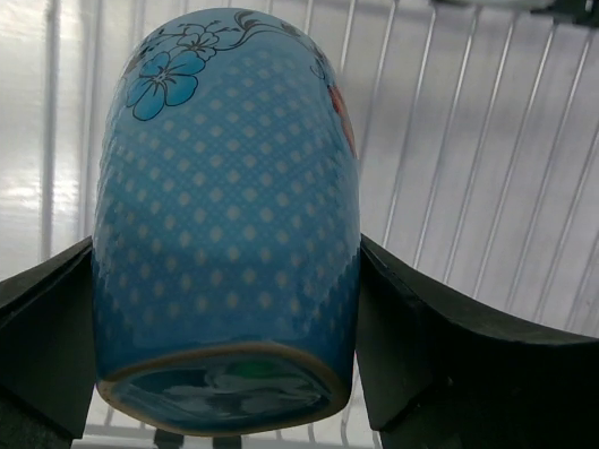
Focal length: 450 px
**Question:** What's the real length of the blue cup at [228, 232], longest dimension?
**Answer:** 12.0 centimeters

